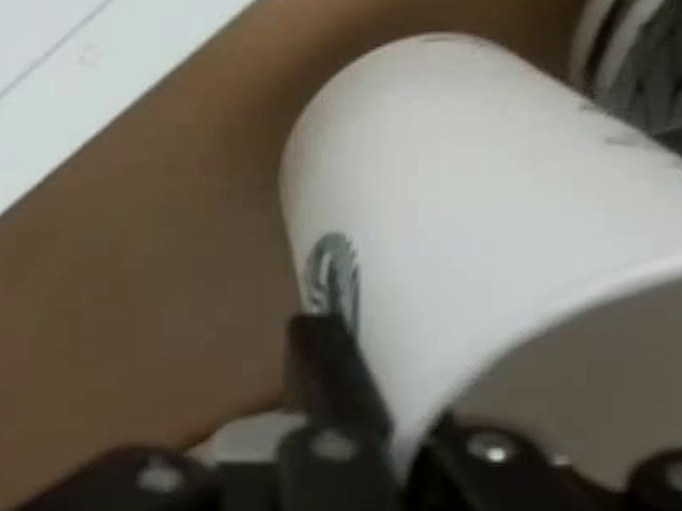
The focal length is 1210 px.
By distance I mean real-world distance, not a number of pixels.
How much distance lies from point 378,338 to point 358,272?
0.010 meters

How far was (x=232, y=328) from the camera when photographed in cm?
31.7

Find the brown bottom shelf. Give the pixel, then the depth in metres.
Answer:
(110,275), 0.262 metres

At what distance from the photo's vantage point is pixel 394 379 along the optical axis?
0.495 feet

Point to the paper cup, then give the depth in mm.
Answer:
(565,184), 152 mm

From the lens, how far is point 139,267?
26.7cm

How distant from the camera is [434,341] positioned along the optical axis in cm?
14.2

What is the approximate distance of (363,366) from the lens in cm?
15.7

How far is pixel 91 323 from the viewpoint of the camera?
0.274m

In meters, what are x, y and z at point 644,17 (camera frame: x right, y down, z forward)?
(0.060, -0.048, 0.263)

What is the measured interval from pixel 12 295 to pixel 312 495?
0.142 meters

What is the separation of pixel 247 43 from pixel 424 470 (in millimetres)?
114

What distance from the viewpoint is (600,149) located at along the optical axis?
16.4 centimetres

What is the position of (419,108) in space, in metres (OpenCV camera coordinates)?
(0.011, -0.022, 0.184)

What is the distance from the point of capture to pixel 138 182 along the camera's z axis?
24.1 cm
